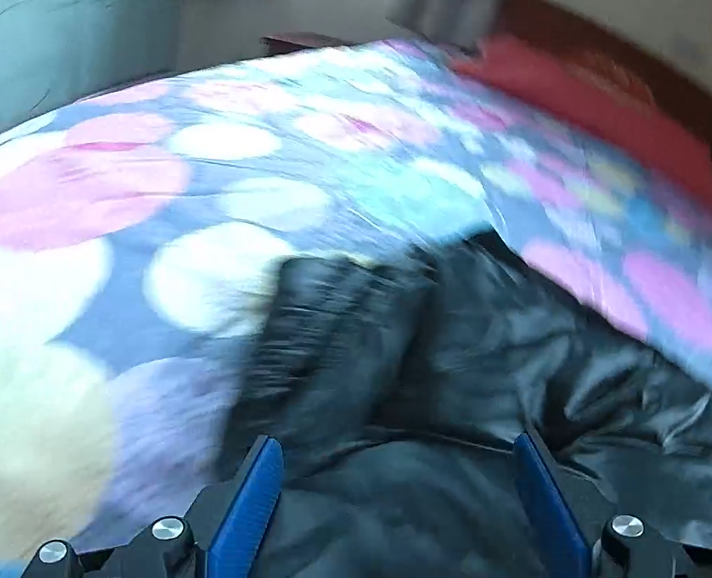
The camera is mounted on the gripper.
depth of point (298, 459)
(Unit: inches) Roughly 5.4 inches
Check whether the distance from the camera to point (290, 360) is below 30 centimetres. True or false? True
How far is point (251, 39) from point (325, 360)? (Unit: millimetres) Roughly 2219 millimetres
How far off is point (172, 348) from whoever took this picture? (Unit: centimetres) Roughly 18.6 centimetres
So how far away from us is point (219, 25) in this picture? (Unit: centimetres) Roughly 188.0 centimetres
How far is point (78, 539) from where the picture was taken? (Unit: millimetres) Roughly 111 millimetres
